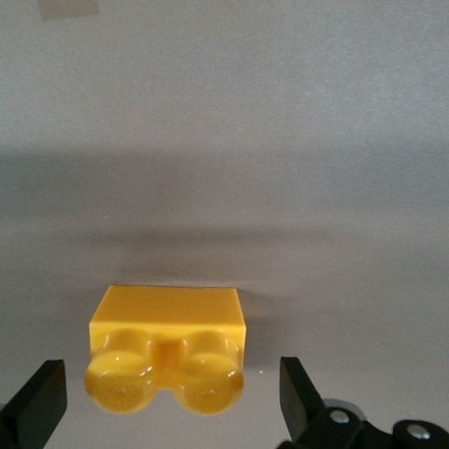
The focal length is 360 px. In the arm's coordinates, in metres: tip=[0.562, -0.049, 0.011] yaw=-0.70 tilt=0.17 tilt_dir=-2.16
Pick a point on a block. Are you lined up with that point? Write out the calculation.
Block: at (167, 327)
Where the gripper would land: (174, 365)
Error right in the picture ≈ -0.001 m
Error up in the picture ≈ 0.025 m
Picture right, in the arm's axes = (cos(yaw), sin(yaw)) = (cos(-0.70), sin(-0.70)) = (0.765, -0.644)
Picture up, in the arm's axes = (-sin(yaw), cos(yaw)) = (0.644, 0.765)
Move = error right * picture right + error up * picture up = -0.001 * (0.765, -0.644) + 0.025 * (0.644, 0.765) = (0.015, 0.020) m
New position = tip + move = (0.562, -0.049) + (0.015, 0.020) = (0.577, -0.029) m
Distance to move = sqrt(0.015^2 + 0.020^2) = 0.025 m
Lined up (within 0.02 m)? 0.025 >= 0.02, so no
